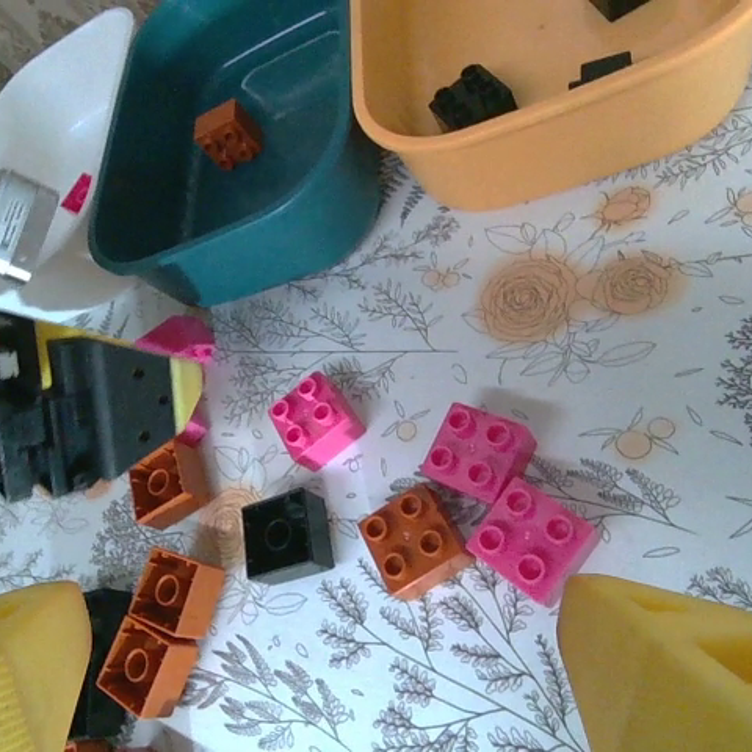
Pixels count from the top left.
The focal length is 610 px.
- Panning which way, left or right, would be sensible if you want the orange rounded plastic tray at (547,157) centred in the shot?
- Right.
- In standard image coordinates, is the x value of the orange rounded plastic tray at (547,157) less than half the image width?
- No.
